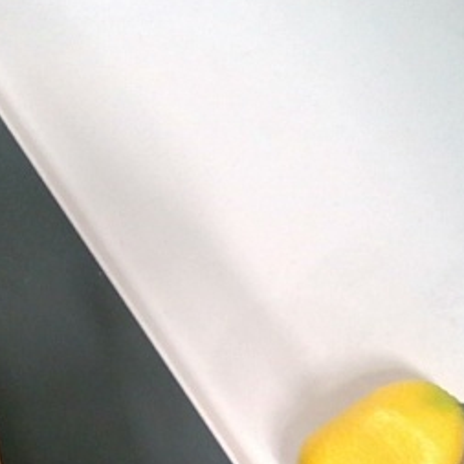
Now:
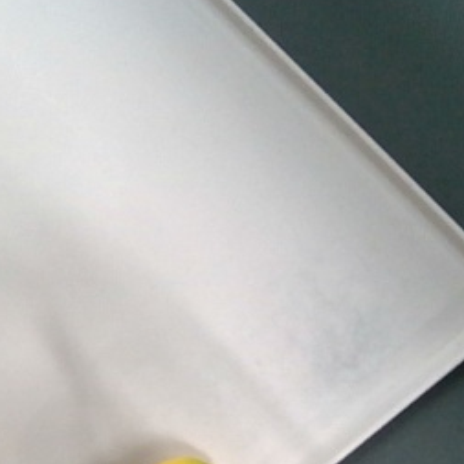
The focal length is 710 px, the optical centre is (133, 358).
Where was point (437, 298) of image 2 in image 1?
out of view
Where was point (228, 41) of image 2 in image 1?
out of view
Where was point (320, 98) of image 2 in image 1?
out of view
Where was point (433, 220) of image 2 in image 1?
out of view
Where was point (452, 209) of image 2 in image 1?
out of view
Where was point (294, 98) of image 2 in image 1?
out of view
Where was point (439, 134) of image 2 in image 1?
out of view
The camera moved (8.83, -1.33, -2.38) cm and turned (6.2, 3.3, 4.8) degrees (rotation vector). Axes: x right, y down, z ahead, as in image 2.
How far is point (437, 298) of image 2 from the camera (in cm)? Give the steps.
Same point in image 1: out of view, so can't triangulate
Depth by eye ≈ 33.8 cm
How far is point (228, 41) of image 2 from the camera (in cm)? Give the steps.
Same point in image 1: out of view, so can't triangulate
Depth by eye ≈ 36.9 cm
